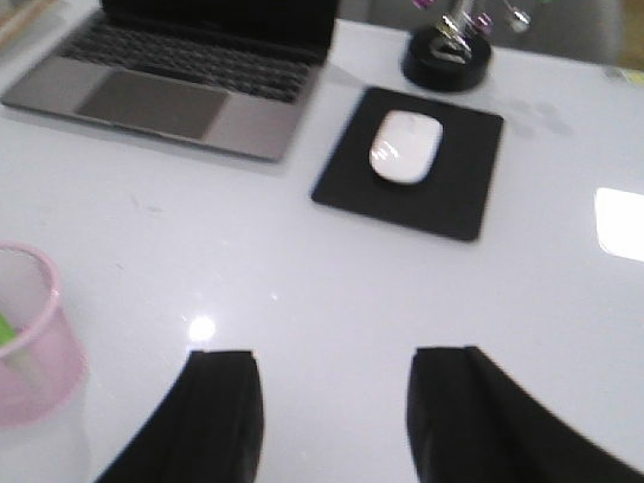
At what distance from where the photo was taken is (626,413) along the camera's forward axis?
17.10 inches

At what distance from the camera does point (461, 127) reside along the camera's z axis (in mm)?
639

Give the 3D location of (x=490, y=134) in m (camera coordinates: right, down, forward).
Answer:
(0.184, -0.117, 0.635)

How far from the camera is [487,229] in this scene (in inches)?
21.46

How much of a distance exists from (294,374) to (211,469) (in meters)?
0.362

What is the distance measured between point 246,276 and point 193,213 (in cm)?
8.6

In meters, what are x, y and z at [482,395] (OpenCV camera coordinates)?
(0.026, 0.025, 0.096)

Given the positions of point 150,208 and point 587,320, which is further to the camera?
point 150,208

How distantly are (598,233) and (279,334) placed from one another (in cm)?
31.8

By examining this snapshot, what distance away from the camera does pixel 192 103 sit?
614 mm

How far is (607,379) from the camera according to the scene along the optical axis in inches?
17.81

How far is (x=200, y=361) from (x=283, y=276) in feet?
1.262

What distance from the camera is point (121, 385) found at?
1.368 ft

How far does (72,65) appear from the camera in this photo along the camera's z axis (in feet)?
2.107

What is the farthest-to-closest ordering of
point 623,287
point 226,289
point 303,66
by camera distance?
1. point 303,66
2. point 623,287
3. point 226,289

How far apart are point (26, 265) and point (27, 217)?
0.155m

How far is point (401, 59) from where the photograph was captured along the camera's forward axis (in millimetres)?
722

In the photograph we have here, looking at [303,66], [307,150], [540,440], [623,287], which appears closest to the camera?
[540,440]

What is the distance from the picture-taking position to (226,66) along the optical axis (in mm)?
663

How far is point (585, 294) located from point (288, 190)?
0.919ft

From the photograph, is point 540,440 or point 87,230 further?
point 87,230

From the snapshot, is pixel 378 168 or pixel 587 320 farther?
pixel 378 168

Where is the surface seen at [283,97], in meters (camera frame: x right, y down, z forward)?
(-0.042, -0.157, 0.635)
